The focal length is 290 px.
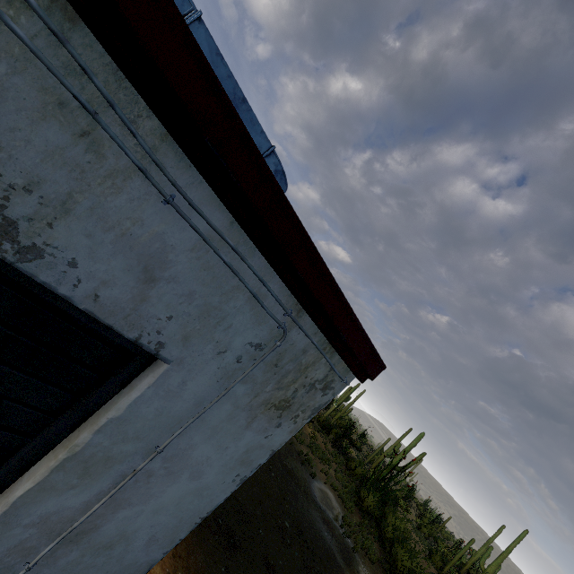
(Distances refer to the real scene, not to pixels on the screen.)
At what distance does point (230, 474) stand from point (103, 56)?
264 cm

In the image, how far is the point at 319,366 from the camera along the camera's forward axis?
7.32 ft

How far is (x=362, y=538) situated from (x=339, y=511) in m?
2.03

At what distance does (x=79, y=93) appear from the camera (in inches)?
38.6

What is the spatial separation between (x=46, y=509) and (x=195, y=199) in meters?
1.95

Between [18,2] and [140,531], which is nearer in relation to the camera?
[18,2]

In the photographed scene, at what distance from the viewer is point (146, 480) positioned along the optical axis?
6.23 ft

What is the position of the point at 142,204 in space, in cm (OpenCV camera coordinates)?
(-62, -35, 122)

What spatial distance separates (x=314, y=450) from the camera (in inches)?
796

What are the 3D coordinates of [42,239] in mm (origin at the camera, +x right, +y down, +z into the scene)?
(-950, -183, 1115)

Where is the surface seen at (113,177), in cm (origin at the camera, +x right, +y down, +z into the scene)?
(-69, -43, 113)

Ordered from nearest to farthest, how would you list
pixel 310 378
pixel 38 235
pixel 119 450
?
pixel 38 235, pixel 119 450, pixel 310 378

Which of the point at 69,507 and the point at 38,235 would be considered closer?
the point at 38,235

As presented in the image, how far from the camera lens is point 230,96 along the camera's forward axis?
7.45 feet

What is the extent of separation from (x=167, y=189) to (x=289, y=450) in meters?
17.5

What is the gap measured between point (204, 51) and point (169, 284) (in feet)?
5.98

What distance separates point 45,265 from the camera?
115 cm

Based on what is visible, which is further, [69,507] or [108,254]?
[69,507]

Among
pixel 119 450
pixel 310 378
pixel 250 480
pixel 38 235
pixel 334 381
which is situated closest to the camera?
pixel 38 235

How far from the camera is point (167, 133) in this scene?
116 centimetres

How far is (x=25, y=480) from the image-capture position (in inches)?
61.6

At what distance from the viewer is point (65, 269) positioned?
1192mm

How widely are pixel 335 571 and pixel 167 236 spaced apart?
536 inches
